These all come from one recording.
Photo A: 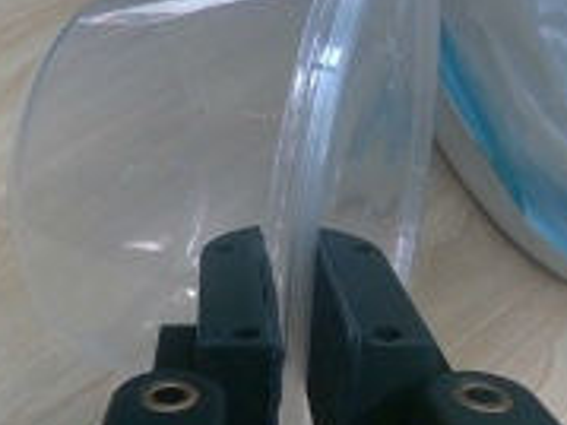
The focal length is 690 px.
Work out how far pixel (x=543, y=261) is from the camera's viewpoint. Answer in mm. 244 millimetres
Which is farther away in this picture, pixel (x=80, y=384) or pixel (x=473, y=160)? pixel (x=473, y=160)
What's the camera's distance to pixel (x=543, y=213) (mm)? 230 millimetres
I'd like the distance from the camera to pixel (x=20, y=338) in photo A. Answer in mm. 197 millimetres
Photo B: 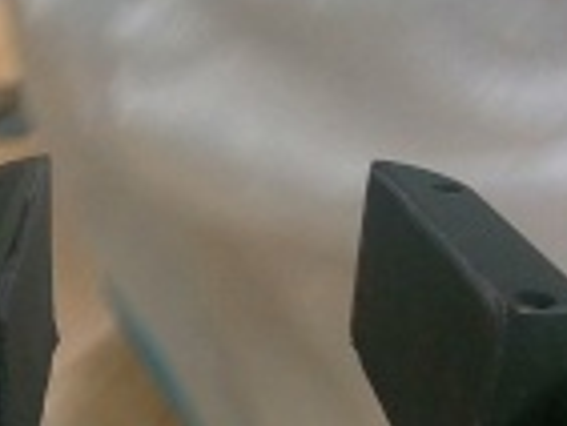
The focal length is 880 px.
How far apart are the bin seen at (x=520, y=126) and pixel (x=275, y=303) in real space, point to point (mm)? 78 millimetres
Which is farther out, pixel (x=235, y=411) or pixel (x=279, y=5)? pixel (x=235, y=411)
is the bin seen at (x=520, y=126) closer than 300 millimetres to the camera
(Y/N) Y
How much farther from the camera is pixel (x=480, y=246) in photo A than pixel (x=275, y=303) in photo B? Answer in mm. 54 millimetres
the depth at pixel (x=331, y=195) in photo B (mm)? 150 millimetres
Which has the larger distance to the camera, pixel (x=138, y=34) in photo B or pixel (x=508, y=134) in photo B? pixel (x=138, y=34) in photo B
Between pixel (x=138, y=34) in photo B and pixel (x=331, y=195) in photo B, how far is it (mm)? 49 millimetres
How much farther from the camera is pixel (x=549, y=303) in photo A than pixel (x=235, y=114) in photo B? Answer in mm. 81 millimetres
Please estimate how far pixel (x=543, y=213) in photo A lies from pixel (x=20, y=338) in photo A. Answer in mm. 169 millimetres
